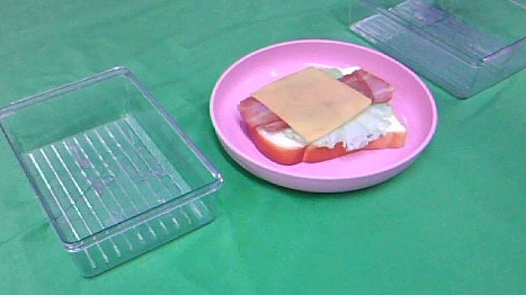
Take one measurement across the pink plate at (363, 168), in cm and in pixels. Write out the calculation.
Physical span ≈ 20.7 cm
Edge pixels: (211, 115), (436, 115)
Apparent span = 436 − 211 = 225 px
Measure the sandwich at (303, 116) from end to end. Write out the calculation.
Physical span ≈ 14.2 cm
Edge pixels: (245, 127), (390, 100)
Apparent span = √((390 − 245)² + (127 − 100)²) = 147 px
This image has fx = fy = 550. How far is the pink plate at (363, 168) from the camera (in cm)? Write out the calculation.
Depth = focal length × physical span / apparent span = 550 × 20.7 / 225 = 50.6 cm
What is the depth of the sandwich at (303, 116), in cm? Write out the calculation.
Depth = focal length × physical span / apparent span = 550 × 14.2 / 147 = 53.1 cm
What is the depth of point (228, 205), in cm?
48.7
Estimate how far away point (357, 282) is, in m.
0.431
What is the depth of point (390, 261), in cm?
44.2
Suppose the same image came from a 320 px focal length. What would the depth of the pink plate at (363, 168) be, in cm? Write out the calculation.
Depth = focal length × physical span / apparent span = 320 × 20.7 / 225 = 29.4 cm
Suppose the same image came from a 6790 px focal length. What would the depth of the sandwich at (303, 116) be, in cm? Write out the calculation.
Depth = focal length × physical span / apparent span = 6790 × 14.2 / 147 = 655.9 cm
